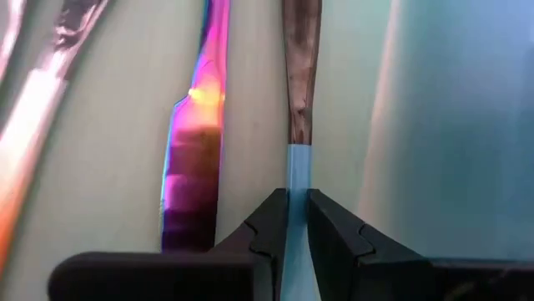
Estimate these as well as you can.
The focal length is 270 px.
### Going sideways from the left border of the picture to the brown wooden shaft located at [301, 68], would the path cross the iridescent knife located at [196, 133]'s horizontal position?
a. yes
b. no
a

### As a shutter curtain closes across the frame starting from the left, which is hidden last, the iridescent knife located at [196, 133] or the brown wooden shaft located at [301, 68]?
a. the iridescent knife
b. the brown wooden shaft
b

